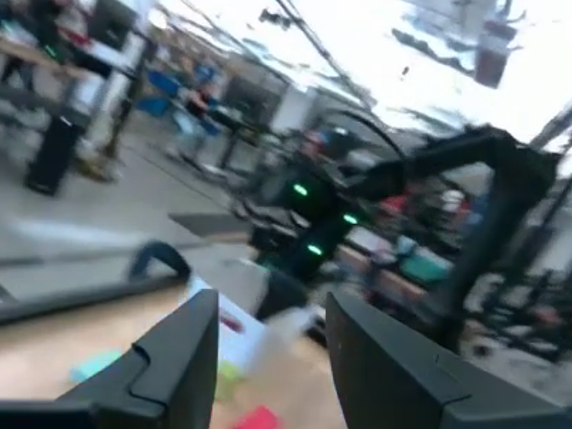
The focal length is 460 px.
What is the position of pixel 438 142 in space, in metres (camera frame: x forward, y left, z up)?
(0.619, -0.194, 0.092)

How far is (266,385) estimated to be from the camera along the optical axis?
56.3 cm

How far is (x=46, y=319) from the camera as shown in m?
0.45

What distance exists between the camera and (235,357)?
540 millimetres

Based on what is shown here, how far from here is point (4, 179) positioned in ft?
10.42

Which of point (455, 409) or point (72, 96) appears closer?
point (455, 409)

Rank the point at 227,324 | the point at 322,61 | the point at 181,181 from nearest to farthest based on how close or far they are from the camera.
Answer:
the point at 227,324, the point at 322,61, the point at 181,181

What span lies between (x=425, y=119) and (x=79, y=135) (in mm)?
3190

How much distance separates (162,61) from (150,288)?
481.7 cm

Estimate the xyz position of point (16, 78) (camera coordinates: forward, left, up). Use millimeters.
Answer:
(3583, 2216, 1120)

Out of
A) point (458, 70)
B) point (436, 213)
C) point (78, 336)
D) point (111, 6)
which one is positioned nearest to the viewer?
point (78, 336)

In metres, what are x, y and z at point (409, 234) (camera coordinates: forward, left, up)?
(1.754, -0.453, -0.076)

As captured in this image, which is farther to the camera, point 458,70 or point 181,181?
point 181,181

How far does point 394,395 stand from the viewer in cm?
7.4

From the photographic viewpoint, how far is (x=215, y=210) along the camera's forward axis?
499.5 centimetres

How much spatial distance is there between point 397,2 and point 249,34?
4.842 ft

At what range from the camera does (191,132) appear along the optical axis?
17.183 feet

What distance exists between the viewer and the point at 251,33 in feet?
16.04

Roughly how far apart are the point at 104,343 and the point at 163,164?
5114 millimetres

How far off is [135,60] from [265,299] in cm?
437.4

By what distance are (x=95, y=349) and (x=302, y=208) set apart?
289 mm

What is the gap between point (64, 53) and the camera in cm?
349.1

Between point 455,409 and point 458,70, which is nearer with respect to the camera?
point 455,409
